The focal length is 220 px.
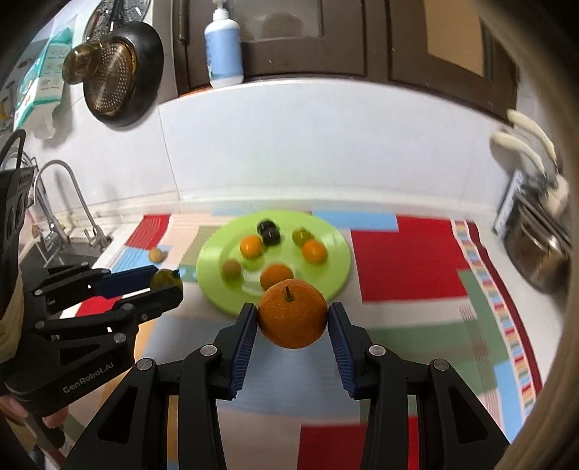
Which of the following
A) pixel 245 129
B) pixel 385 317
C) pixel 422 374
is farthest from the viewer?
pixel 245 129

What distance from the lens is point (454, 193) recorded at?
0.35 metres

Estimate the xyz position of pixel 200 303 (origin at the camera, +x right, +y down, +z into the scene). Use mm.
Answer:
(-122, 72, 269)

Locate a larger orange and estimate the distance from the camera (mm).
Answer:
(293,313), 106 mm

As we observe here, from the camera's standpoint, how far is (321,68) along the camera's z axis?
0.965 ft

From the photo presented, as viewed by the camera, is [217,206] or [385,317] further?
[217,206]

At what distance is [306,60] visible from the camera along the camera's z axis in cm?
28.6

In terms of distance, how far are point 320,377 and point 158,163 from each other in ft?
1.49

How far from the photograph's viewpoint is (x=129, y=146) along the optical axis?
33.3 centimetres

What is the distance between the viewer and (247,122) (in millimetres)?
314

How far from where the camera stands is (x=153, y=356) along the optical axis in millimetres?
206

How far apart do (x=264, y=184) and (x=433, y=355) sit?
1.221ft

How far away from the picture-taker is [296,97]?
28.2cm

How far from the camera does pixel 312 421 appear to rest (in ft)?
0.53

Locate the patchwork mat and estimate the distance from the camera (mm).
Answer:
(409, 260), 313 mm

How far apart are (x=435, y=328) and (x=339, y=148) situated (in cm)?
30.4

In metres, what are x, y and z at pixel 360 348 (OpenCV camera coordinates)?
(0.026, 0.038, 0.076)

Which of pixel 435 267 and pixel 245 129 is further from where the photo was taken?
pixel 245 129

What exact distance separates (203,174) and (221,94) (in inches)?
6.11
